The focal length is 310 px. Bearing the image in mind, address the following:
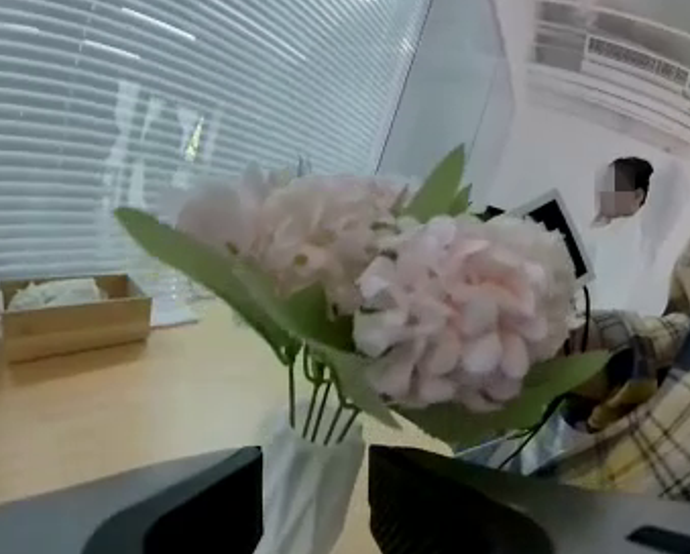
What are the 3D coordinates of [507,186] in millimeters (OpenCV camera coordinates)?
(1619, -914, 2858)

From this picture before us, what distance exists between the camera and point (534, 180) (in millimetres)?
2745

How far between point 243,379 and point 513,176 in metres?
3.219

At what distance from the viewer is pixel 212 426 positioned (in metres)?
0.348

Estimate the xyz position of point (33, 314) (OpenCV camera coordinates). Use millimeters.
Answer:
(-412, 42, 291)

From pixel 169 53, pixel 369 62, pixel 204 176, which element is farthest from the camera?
pixel 369 62

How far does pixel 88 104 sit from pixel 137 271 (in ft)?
1.047

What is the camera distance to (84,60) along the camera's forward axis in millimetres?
322

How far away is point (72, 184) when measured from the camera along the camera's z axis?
382mm

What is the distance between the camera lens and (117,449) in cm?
25.6

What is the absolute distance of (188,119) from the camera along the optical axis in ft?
1.667

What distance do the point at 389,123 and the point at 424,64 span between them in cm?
31.5

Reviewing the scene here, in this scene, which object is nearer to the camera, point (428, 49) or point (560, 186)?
point (428, 49)

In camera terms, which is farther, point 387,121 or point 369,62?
point 387,121

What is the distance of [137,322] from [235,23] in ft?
1.948

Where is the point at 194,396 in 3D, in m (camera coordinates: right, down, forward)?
(-0.216, 0.170, 0.389)

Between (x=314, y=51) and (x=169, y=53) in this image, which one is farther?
(x=314, y=51)

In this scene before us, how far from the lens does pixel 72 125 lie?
0.349 metres

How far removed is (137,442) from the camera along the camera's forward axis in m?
0.277

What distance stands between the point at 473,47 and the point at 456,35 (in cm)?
24.4

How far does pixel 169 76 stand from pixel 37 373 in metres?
0.525

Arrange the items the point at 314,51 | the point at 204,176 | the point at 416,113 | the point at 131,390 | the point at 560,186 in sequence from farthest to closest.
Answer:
1. the point at 560,186
2. the point at 416,113
3. the point at 314,51
4. the point at 204,176
5. the point at 131,390

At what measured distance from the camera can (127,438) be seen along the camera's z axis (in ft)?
0.900
